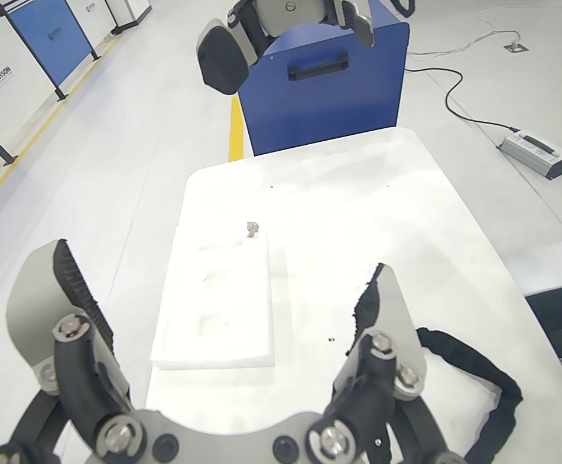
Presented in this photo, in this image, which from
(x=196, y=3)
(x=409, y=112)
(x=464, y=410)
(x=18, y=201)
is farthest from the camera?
(x=196, y=3)

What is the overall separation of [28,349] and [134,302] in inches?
53.91

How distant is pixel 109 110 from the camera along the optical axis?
9.346ft

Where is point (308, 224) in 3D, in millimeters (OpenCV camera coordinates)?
(56, -16, 621)

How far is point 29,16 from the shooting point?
120.33 inches

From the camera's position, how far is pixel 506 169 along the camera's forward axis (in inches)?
58.40

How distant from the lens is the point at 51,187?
2.07 metres

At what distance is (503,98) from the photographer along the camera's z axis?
1.86 m

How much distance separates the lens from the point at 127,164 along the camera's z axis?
2076mm

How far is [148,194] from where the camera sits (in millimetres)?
1778

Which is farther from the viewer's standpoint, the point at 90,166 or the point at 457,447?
the point at 90,166

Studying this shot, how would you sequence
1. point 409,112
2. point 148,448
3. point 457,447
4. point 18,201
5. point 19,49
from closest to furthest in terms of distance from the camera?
1. point 148,448
2. point 457,447
3. point 409,112
4. point 18,201
5. point 19,49

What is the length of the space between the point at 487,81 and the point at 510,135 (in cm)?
69.3

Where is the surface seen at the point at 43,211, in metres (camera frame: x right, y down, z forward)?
(-1.816, -0.175, 1.875)

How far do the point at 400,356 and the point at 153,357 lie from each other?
45.2 cm

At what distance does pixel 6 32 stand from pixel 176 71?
2132 mm

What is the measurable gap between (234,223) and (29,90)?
13.799 feet

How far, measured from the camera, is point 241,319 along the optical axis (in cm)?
45.4

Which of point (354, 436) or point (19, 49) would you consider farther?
point (19, 49)

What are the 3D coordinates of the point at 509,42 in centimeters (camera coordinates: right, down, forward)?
(168.1, -139.6, 229.4)

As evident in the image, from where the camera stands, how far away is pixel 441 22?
270.1cm

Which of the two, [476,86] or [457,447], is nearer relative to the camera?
[457,447]
